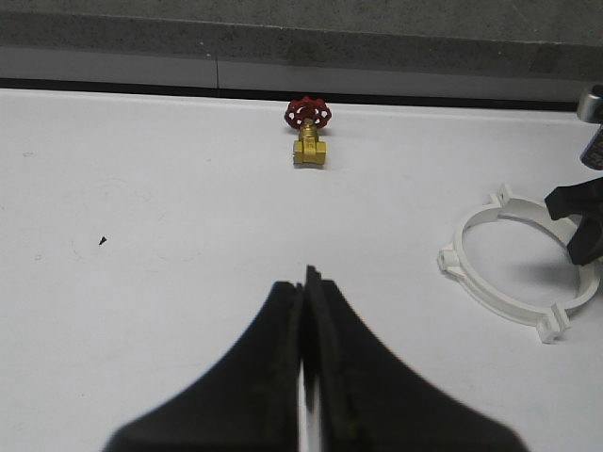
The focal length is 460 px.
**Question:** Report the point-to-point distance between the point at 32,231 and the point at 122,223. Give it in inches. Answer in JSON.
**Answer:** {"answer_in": 2.9}

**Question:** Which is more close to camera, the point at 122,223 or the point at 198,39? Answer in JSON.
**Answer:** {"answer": "point at 122,223"}

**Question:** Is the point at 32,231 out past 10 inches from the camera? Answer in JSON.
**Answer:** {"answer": true}

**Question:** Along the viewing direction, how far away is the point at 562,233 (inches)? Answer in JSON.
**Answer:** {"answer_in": 17.6}

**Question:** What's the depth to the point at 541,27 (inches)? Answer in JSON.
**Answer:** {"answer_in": 21.5}

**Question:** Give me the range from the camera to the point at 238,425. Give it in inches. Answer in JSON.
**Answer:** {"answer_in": 2.4}

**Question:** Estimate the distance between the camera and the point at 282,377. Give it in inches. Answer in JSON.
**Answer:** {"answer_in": 3.0}

